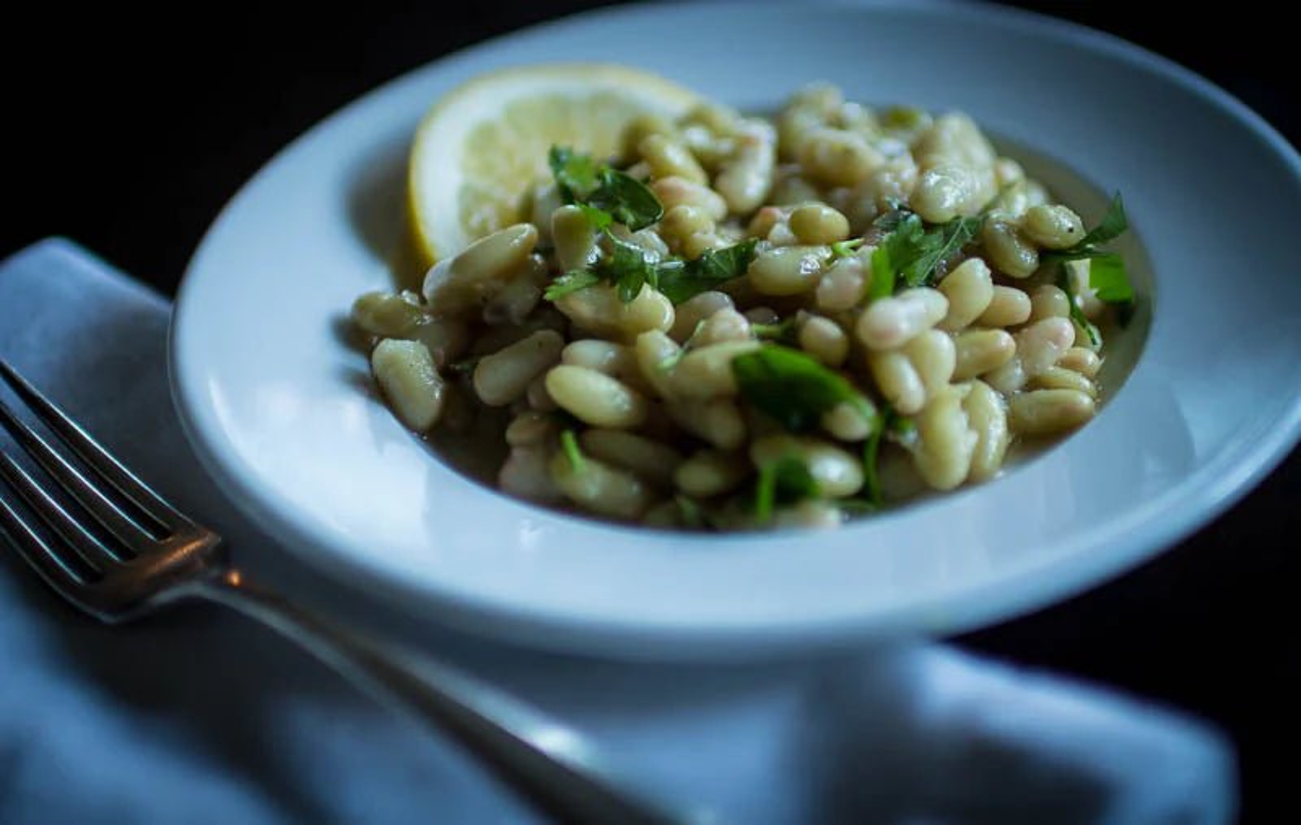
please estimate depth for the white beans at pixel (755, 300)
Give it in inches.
13.0

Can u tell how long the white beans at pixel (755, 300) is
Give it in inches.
4.6

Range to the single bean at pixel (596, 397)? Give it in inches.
12.0

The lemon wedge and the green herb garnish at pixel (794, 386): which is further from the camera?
lemon wedge

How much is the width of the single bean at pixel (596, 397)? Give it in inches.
0.3

